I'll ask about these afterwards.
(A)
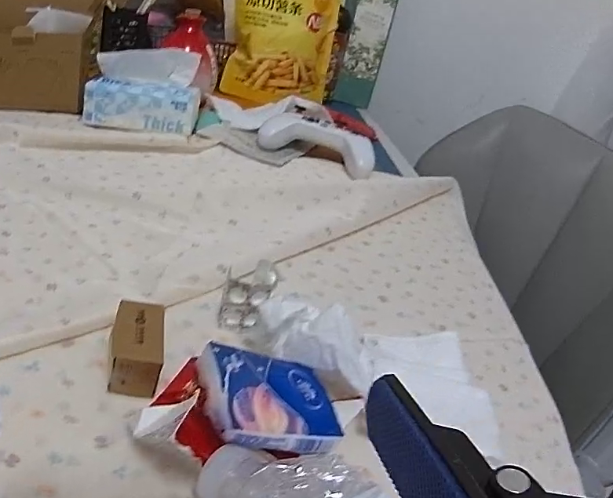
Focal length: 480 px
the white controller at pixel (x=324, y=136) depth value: 61.8 centimetres.
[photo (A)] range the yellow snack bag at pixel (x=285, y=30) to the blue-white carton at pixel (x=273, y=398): 70.4 centimetres.
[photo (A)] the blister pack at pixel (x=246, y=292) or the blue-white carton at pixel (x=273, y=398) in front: The blue-white carton.
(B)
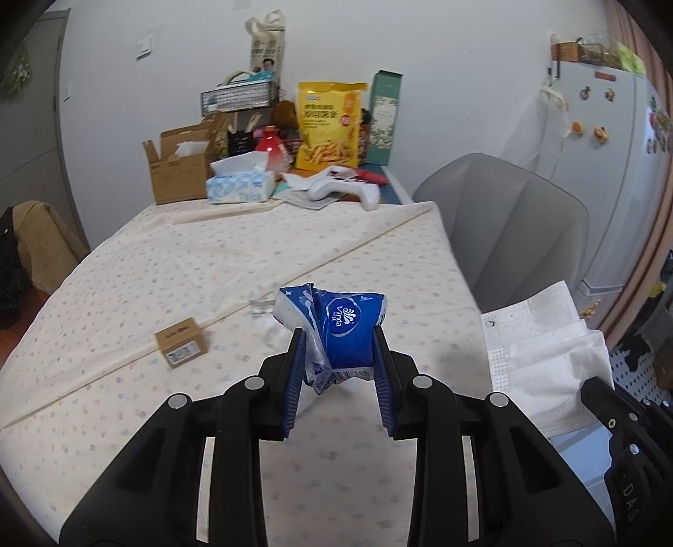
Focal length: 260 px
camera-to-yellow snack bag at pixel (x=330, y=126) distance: 67.5 centimetres.
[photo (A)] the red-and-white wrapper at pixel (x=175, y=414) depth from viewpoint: 21.7 centimetres.
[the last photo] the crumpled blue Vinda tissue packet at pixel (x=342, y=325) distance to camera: 12.2 centimetres.
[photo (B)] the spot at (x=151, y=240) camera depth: 38.7 centimetres.
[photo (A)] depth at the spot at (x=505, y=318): 43.4 centimetres.
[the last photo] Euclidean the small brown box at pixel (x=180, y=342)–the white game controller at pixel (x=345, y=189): 44.1 centimetres.
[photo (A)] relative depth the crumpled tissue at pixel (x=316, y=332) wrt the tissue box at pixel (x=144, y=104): -26.9 centimetres.
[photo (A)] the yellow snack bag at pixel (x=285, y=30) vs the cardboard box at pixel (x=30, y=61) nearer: The cardboard box.
